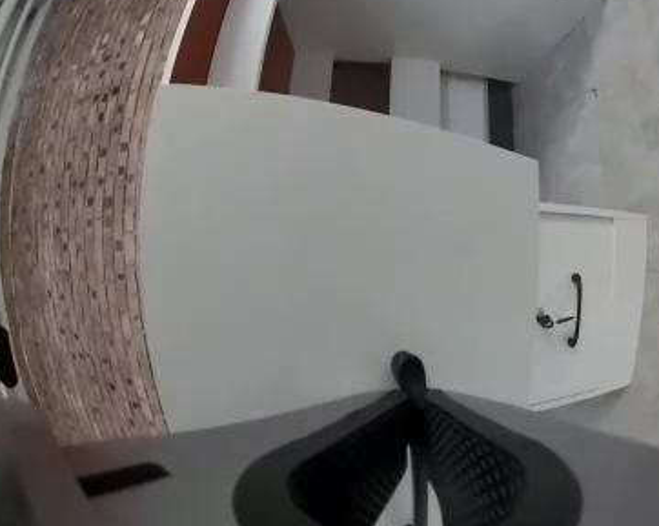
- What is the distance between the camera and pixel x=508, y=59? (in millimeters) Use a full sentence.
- By my estimate, pixel x=508, y=59 is 560 mm from the camera.
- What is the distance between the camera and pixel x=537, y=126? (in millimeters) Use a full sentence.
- By my estimate, pixel x=537, y=126 is 573 mm from the camera.
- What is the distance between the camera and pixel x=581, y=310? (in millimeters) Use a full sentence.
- By my estimate, pixel x=581, y=310 is 294 mm from the camera.
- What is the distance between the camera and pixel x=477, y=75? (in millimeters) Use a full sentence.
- By my estimate, pixel x=477, y=75 is 678 mm from the camera.
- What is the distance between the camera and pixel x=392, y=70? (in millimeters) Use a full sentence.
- By my estimate, pixel x=392, y=70 is 688 mm from the camera.
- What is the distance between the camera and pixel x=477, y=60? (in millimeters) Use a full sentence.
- By my estimate, pixel x=477, y=60 is 611 mm from the camera.
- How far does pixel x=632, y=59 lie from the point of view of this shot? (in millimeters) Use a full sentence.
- The distance from the camera to pixel x=632, y=59 is 224 mm.
